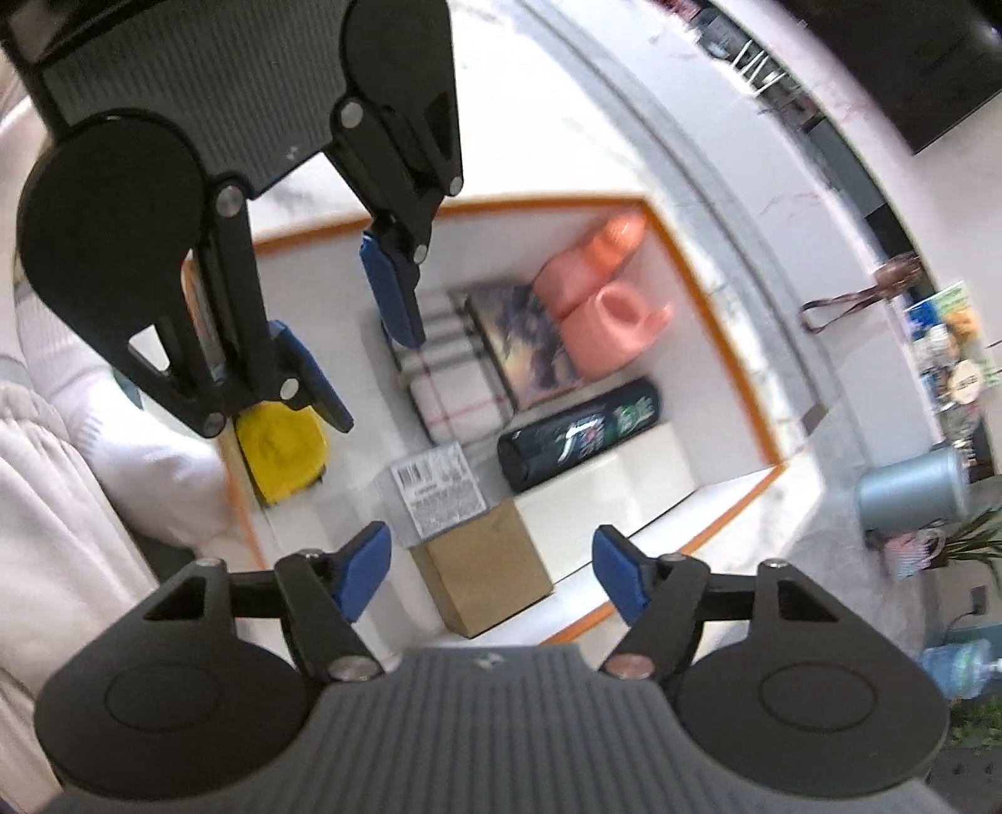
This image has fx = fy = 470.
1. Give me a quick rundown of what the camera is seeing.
Two black grippers with blue finger pads are over an open bin with an orange rim. Inside are assorted items, including a pink container with a spout, a dark cylindrical bottle, a plaid item, a yellow object and some boxes. A person in light clothing is on the left, with household clutter in the background on the right.
2. For the log: distance between the dark shampoo bottle at pixel column 580, row 432 and the checked pouch at pixel column 445, row 389? Measure in centimeters. Roughly is fine. Leave out the unit.
10
3. Tell me: the cardboard box at pixel column 483, row 573 or the checked pouch at pixel column 445, row 389, which is nearer the camera?
cardboard box
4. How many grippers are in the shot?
There are two grippers.
5. the dark shampoo bottle at pixel column 580, row 432, width
Measure in centimeters. Roughly is fine. Leave out the unit.
4
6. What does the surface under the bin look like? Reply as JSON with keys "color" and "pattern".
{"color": "white", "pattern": "marble-like veining"}
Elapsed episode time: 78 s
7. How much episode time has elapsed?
78 s have elapsed in the episode.
